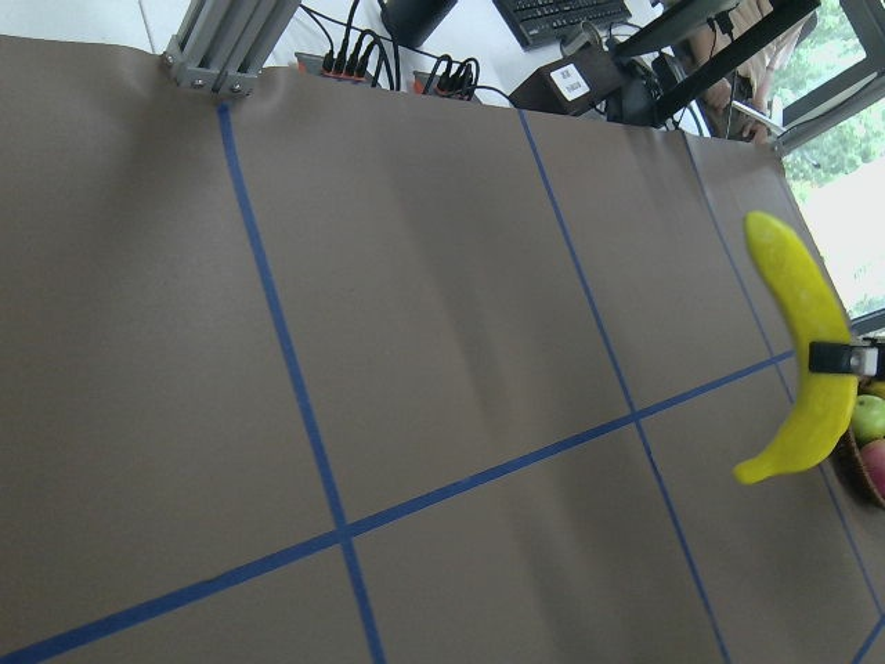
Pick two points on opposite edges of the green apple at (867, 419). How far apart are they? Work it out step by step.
Physical size ≈ 7.5 cm
Opposite edges: (867, 394), (867, 441)
Size in pixels = 441 − 394 = 47 px
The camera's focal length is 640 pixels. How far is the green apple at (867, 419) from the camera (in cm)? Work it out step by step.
Depth = focal length × physical size ÷ size in pixels = 640 × 7.5 ÷ 47 = 102.1 cm
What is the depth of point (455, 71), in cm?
83.6
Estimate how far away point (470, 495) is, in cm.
54.9
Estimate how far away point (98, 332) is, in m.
0.413
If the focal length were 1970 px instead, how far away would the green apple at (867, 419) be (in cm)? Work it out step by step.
Depth = focal length × physical size ÷ size in pixels = 1970 × 7.5 ÷ 47 = 314.4 cm
